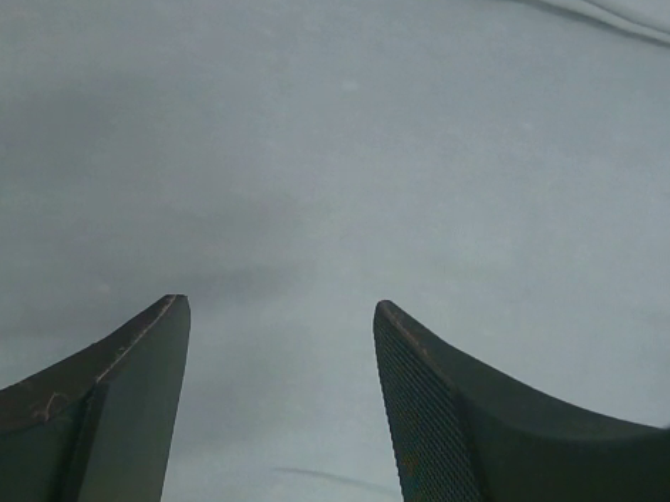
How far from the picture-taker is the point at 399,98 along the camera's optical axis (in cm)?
19.8

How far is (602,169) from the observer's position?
23.3 cm

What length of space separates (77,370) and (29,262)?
0.103 m

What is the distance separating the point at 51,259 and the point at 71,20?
0.076 m

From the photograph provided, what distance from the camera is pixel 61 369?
0.299 feet

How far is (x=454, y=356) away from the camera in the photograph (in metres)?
0.104

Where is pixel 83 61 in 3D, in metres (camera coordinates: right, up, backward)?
(-0.077, 0.058, -0.164)

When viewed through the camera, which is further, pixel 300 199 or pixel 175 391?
pixel 300 199

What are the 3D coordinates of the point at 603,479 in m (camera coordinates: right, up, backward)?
(0.023, -0.019, -0.049)

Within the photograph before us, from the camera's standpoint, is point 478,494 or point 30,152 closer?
point 478,494

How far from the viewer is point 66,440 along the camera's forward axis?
69 mm

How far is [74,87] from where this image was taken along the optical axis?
165mm

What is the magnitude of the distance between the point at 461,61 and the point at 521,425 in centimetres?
16.1

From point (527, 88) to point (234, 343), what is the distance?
144mm

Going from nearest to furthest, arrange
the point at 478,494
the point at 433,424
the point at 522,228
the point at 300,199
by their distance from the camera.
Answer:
the point at 478,494, the point at 433,424, the point at 300,199, the point at 522,228

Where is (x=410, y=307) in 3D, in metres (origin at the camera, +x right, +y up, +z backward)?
(0.029, -0.022, -0.223)

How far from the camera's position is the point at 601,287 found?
24.9 centimetres

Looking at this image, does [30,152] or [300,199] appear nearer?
[30,152]

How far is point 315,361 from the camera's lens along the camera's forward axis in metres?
0.217

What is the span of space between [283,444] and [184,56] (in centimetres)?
15.1

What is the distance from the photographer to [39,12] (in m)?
0.156

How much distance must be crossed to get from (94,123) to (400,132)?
0.342 feet

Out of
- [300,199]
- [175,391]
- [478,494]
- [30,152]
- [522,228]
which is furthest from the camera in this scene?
[522,228]
